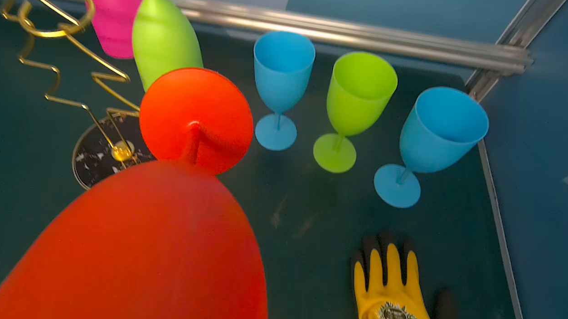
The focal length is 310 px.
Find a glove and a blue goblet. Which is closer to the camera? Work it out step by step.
Glove: at (392, 314), depth ≈ 37.8 cm
Blue goblet: at (284, 51), depth ≈ 45.2 cm
Compare the depths: 37.8 < 45.2
Closer to the camera: glove
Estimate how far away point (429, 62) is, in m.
0.623
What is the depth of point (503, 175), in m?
0.555
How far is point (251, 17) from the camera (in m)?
0.607
